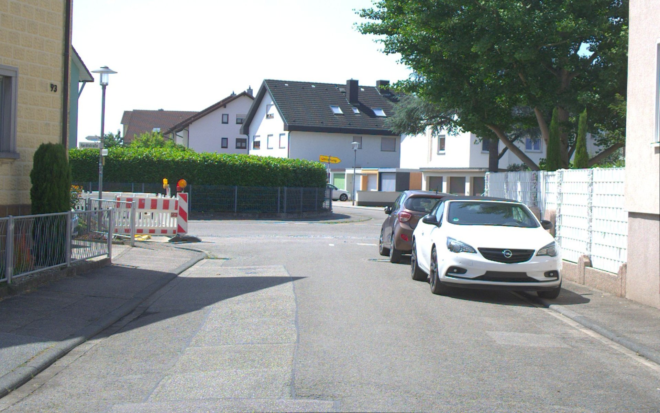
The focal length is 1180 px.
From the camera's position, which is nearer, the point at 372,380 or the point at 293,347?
the point at 372,380

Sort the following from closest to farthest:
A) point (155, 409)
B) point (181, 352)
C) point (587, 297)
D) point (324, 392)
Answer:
point (155, 409), point (324, 392), point (181, 352), point (587, 297)

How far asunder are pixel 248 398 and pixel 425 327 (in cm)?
485

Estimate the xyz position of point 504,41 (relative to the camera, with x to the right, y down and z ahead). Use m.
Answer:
(3.78, -3.41, 25.25)

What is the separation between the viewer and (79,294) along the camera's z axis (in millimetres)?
15425

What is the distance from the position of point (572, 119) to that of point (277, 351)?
19118 mm

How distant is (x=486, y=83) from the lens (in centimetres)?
2989

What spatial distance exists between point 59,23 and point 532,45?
10.4 metres

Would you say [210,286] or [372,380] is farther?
[210,286]

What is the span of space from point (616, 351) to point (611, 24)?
14.1 meters

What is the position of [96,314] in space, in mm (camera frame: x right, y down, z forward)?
(-2701, 1295, 13741)

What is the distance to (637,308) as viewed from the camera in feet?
52.1

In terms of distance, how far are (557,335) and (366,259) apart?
11.7 metres

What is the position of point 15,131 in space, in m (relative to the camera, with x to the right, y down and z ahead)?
(-5.12, -1.15, 19.33)

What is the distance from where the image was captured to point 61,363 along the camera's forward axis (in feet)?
33.8

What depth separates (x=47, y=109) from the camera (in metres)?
20.0

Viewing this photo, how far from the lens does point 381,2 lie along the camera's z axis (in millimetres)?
29658

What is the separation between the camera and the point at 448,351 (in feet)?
35.9

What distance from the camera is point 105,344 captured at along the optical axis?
11642mm

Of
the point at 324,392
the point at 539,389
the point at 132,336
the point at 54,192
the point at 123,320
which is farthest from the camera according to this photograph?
the point at 54,192

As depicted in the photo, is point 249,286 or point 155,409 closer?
point 155,409

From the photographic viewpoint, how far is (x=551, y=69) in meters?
26.1

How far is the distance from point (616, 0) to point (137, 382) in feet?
57.0
